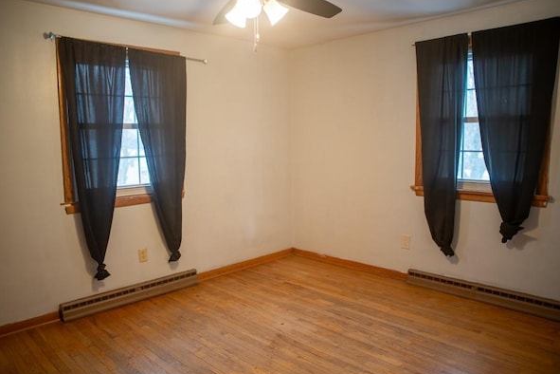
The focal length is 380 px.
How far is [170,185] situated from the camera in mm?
3540

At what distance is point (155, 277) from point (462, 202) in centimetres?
290

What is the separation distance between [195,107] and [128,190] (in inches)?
40.9

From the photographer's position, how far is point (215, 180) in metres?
4.02

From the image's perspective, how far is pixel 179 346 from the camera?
2.69 meters

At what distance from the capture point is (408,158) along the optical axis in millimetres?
3773

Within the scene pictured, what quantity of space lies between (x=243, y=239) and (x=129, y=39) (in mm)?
2315

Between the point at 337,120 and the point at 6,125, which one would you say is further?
the point at 337,120

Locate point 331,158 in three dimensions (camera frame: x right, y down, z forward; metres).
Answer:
(0.58, -0.33, 4.39)

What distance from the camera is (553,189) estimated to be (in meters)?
3.02

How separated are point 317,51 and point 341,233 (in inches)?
82.1

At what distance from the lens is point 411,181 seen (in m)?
3.78

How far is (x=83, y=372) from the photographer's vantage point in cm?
239

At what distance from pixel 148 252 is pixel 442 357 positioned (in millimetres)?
2553

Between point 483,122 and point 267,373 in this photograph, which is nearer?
point 267,373

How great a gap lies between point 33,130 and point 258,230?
246 centimetres

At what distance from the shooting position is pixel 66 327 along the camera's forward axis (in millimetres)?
2966

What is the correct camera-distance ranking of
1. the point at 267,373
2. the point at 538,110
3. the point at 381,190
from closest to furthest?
the point at 267,373
the point at 538,110
the point at 381,190

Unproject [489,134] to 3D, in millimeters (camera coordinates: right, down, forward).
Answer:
(1715, -431, 3182)

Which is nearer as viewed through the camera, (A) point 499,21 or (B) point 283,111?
(A) point 499,21

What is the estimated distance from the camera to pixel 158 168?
11.4 feet

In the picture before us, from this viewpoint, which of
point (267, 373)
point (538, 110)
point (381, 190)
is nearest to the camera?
point (267, 373)

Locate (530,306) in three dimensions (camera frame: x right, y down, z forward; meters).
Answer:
(2.00, 0.95, 3.12)
